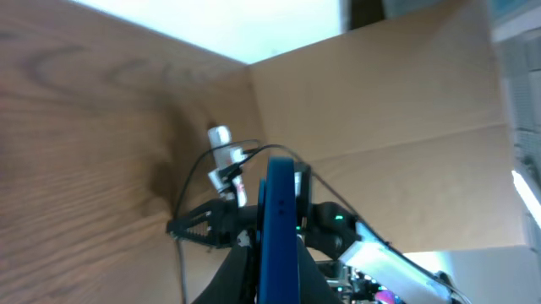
Question: If you measured from the camera, would pixel 483,269 or pixel 50,33 be closer?
Answer: pixel 50,33

Question: Estimate how far from the lens pixel 469,113 is. I need it in m.
Answer: 0.835

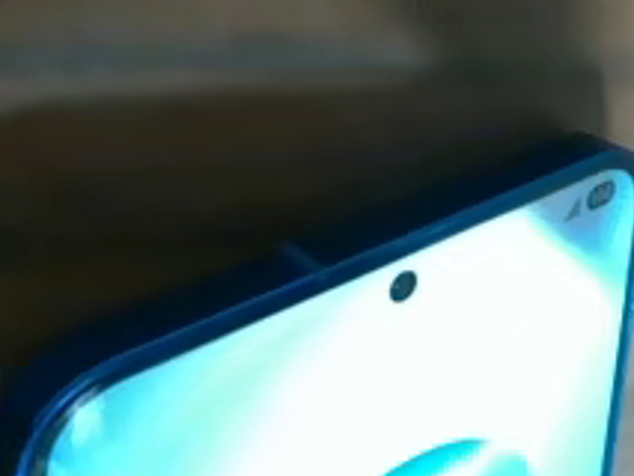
Question: Estimate how far from the lens pixel 58,420 is. I need it in m.
Answer: 0.083

